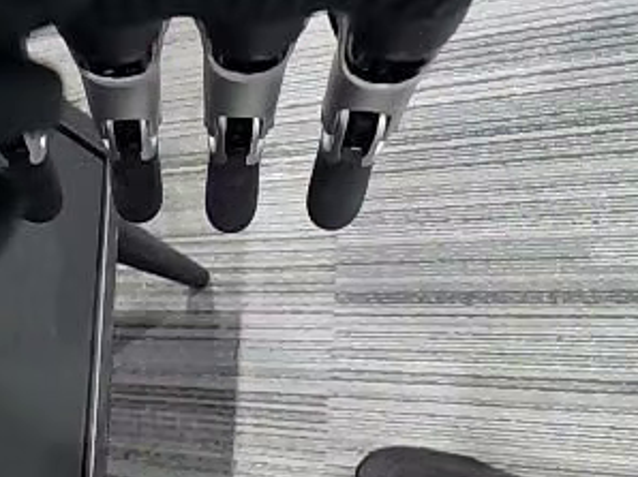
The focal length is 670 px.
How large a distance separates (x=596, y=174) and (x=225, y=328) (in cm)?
32.2

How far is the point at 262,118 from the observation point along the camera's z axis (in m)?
0.16

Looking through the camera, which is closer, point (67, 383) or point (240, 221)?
point (240, 221)

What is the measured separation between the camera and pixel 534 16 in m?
0.64

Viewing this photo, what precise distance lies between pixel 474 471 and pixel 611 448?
0.10 meters

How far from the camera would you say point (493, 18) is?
2.120ft

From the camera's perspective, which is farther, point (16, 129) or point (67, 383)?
point (67, 383)

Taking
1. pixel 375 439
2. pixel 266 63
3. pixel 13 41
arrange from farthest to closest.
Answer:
pixel 375 439
pixel 266 63
pixel 13 41

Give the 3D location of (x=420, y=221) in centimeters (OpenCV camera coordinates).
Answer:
(8.3, -1.2, 61.8)

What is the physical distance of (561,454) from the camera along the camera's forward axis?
550 millimetres

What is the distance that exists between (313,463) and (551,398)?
7.66 inches

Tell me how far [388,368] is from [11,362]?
34.7 centimetres

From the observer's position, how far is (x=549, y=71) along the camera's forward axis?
0.62 m

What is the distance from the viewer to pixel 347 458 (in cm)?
58.0

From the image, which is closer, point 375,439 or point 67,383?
point 67,383

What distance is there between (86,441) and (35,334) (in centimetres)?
8.3

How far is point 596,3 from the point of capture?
2.067ft

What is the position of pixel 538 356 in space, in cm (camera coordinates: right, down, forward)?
(17.0, 9.5, 57.1)

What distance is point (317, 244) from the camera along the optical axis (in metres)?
0.63

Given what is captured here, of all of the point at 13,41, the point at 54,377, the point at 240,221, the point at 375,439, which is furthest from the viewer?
the point at 375,439

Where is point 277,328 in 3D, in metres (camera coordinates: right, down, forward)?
(-0.037, 0.081, 0.623)

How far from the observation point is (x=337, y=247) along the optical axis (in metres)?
0.63

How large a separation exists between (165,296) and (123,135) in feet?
1.73
